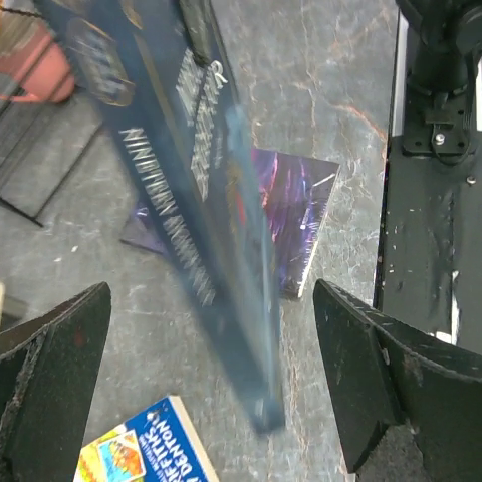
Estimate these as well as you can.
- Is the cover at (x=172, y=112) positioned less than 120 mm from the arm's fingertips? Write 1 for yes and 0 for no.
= 1
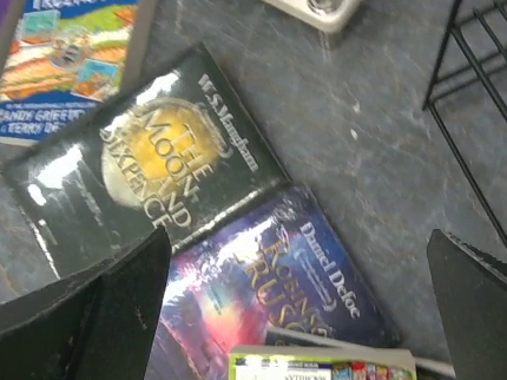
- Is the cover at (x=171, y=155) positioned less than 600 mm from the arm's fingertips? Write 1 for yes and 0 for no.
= 1
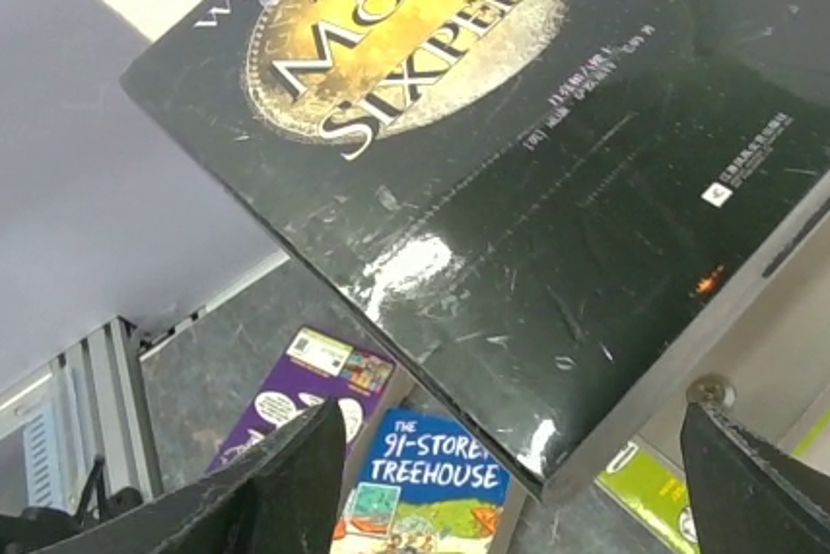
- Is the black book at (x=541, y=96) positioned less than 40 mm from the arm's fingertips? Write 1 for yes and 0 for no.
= 0
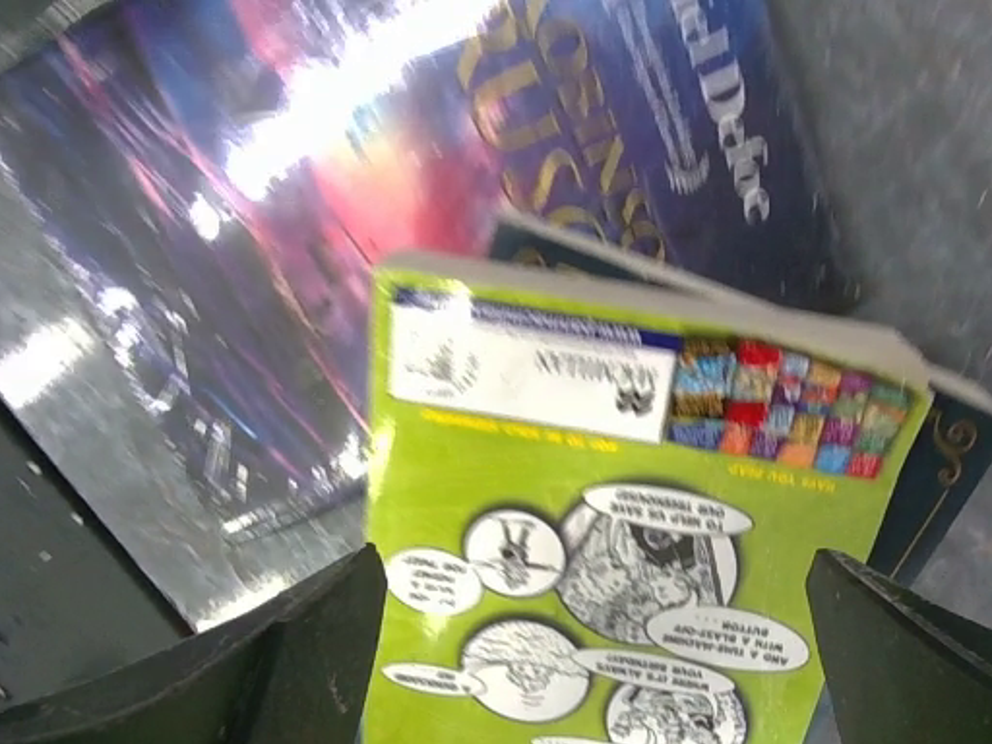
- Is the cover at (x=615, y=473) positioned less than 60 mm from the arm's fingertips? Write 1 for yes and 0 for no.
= 1
